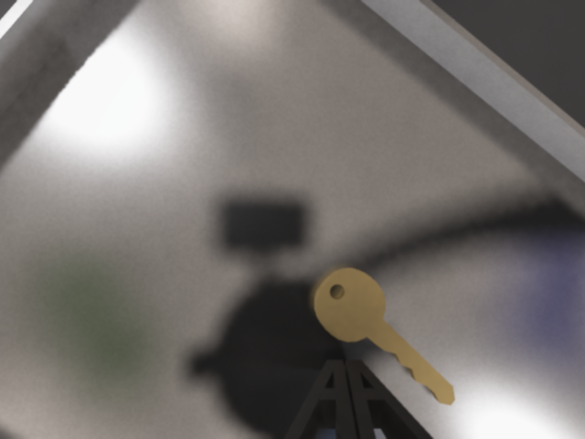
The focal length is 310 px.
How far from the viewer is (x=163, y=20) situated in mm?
82

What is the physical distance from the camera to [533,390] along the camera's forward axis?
8.8 centimetres

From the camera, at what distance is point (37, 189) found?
0.258ft

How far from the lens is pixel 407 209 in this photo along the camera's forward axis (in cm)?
8.6

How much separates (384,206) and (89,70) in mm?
85

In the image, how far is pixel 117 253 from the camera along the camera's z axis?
8.0 centimetres

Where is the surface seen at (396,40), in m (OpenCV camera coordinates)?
(0.030, -0.052, 0.087)

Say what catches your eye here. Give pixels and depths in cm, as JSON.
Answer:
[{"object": "tray", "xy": [256, 176], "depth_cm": 8.3}, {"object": "key", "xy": [366, 319], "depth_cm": 8.1}]

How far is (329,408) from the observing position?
6.8 centimetres

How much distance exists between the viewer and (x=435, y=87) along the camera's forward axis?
8.8 cm

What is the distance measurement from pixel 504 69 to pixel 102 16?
4.10 inches

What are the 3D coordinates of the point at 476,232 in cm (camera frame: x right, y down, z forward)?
(5.5, 0.4, 8.8)

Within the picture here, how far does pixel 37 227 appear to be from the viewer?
0.08 metres

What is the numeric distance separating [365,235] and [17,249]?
88mm

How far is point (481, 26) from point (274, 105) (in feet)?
0.23
